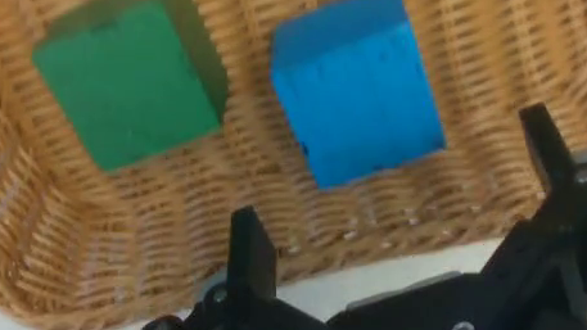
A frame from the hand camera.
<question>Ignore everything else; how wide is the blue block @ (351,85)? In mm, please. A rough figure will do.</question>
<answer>Approximately 49 mm.</answer>
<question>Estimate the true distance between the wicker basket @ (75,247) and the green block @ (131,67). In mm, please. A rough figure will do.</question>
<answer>The distance is about 115 mm.</answer>
